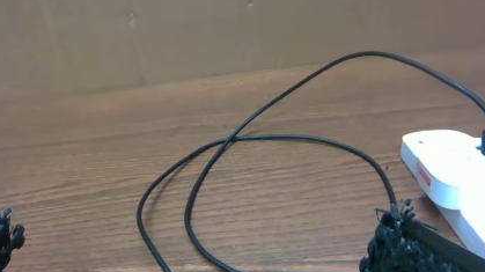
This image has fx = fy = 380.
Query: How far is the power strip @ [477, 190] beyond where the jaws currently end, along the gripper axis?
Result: Estimated 14cm.
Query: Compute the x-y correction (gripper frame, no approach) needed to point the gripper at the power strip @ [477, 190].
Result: You'd move 20cm to the right and 10cm down.
